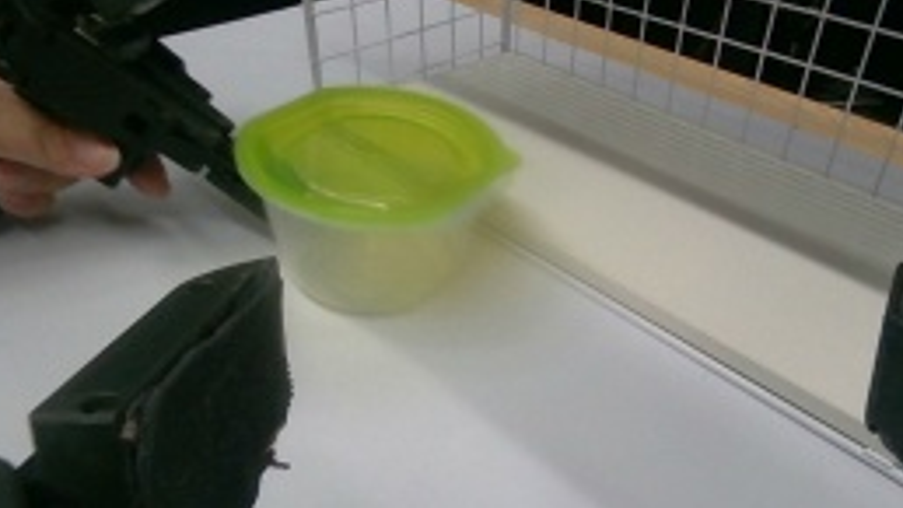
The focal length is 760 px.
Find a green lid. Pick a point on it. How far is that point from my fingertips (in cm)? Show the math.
Where the fingertips would meet: at (562, 313), depth ≈ 11.2 cm
Green lid: at (372, 155), depth ≈ 35.0 cm
Forward = object depth - fingertip depth = 35.0 - 11.2 = 23.8 cm
Right of the fingertips ≈ -6.8 cm
Down from the fingertips ≈ -5.8 cm
Total distance = √(forward² + right² + down²) = √(23.8² + (-6.8)² + (-5.8)²) = 25.4 cm
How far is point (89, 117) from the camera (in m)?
0.304
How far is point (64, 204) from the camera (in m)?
0.383
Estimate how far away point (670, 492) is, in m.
0.254
